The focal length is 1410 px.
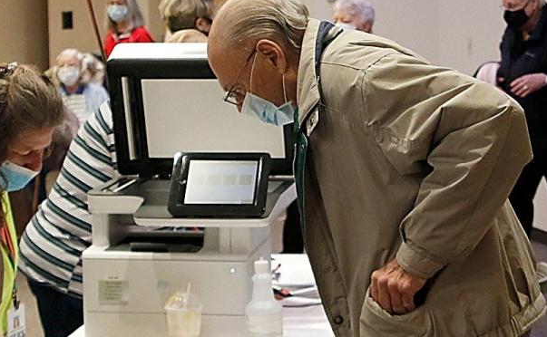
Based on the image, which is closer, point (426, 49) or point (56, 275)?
point (56, 275)

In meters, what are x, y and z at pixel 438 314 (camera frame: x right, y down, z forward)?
(0.27, 0.24, 2.26)

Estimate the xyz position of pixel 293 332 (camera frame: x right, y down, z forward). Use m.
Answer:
(0.05, 0.37, 3.21)

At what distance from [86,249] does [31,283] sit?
1.93 feet

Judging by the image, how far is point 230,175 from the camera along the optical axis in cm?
297

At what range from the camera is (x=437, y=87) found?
2.21 meters

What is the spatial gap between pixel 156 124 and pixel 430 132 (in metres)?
1.14

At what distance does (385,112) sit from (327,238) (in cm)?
27

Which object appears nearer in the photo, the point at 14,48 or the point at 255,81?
the point at 255,81

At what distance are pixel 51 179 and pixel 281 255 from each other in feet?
16.1

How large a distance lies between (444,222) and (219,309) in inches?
34.0

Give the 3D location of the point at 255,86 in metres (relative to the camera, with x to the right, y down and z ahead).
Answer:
(-0.03, -0.14, 2.43)

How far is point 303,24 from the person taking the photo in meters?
2.41

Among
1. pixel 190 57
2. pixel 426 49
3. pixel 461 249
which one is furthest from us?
pixel 426 49

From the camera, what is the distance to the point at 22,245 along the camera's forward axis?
3.64m

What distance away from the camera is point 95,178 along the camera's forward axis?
3.46 m

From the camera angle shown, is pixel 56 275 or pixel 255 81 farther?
pixel 56 275

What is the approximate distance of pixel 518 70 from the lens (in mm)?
6623

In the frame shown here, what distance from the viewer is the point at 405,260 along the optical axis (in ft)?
7.26

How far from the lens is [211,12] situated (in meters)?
4.88

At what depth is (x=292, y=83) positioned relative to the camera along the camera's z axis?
2.42 m

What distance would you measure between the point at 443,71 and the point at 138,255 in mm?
936

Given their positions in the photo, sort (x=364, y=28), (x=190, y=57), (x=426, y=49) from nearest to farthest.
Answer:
(x=190, y=57) < (x=364, y=28) < (x=426, y=49)
